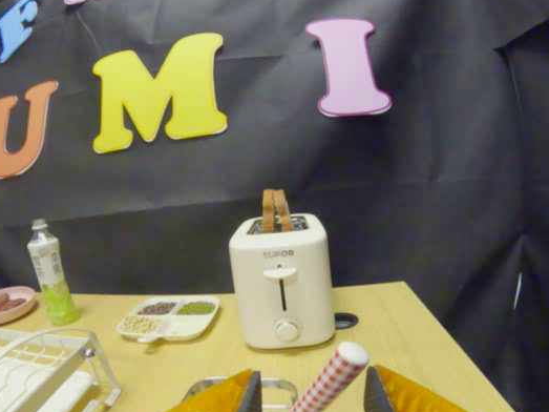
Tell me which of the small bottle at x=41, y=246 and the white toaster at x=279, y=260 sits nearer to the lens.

Going with the white toaster.

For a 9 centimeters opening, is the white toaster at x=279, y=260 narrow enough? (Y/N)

N.

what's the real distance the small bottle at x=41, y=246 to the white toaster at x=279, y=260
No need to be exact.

The distance is about 45 centimeters.

